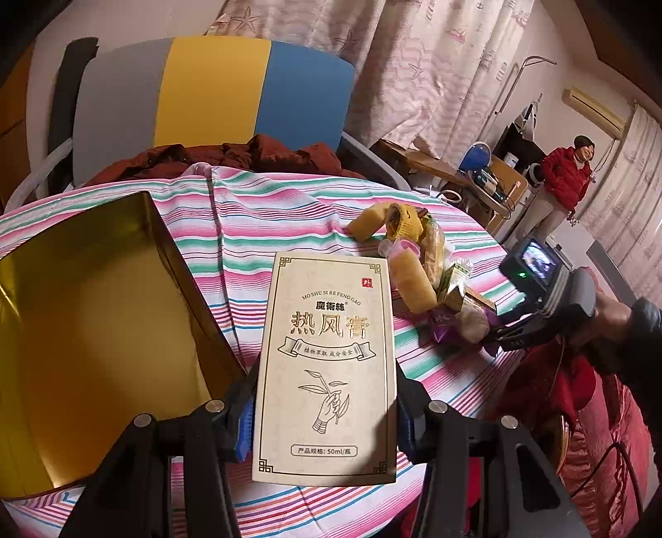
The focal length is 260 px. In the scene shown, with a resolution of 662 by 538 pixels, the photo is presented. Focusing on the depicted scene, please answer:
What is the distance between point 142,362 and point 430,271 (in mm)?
354

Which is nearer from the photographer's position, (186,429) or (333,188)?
(186,429)

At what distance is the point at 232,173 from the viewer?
40.6 cm

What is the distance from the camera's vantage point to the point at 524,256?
8.35 inches

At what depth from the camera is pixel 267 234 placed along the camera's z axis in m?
0.334

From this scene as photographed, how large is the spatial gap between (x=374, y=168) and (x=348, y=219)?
489 mm

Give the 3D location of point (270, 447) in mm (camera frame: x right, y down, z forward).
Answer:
(-20, 57, 77)

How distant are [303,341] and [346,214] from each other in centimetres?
37.7

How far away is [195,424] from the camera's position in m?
0.065

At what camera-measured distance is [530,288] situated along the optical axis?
0.712ft

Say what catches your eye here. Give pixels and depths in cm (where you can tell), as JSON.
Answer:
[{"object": "striped cloth", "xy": [265, 215], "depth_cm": 36.0}, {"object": "cluttered desk", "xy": [475, 179], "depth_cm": 144.2}, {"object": "red jacket", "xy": [567, 177]}, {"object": "tall cream carton", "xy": [326, 364], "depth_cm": 9.5}, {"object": "open gold tin box", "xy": [83, 331]}]

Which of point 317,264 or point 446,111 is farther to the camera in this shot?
point 446,111

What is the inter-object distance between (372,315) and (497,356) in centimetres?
32.5

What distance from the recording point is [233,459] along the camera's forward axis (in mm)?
62

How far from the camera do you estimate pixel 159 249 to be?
0.823 ft

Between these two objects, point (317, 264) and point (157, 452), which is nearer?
point (157, 452)

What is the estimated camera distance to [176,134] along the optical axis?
65.6 cm

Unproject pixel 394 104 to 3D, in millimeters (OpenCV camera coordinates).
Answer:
(302, -801, 869)
